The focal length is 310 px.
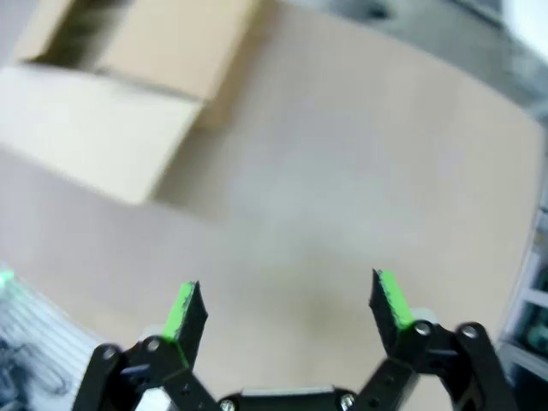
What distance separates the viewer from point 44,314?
53.8 centimetres

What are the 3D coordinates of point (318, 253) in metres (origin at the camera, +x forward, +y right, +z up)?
(0.387, 0.056, -0.053)

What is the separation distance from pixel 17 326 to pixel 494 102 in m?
1.10

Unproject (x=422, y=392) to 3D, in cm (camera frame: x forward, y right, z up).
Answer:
(36.7, 21.7, -26.5)

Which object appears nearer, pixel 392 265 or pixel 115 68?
pixel 115 68

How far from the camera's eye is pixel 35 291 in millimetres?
408

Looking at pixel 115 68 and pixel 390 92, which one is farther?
pixel 390 92

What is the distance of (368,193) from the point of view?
15.23 inches

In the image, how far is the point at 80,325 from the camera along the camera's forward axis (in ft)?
1.33

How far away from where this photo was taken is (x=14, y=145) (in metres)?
0.28

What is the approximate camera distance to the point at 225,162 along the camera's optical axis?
1.300ft

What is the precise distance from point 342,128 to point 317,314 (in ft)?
0.80

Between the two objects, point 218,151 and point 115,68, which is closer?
point 115,68

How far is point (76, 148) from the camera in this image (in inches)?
10.71

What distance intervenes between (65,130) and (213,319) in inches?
11.70

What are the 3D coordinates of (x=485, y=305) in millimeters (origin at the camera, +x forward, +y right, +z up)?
(369, 307, -137)

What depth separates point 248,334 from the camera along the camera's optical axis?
38.8 cm

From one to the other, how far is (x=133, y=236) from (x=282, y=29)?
0.36 m

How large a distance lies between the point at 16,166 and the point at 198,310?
52.2 centimetres

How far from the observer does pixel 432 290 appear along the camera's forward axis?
375 millimetres

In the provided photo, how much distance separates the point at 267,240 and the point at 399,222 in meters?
0.17
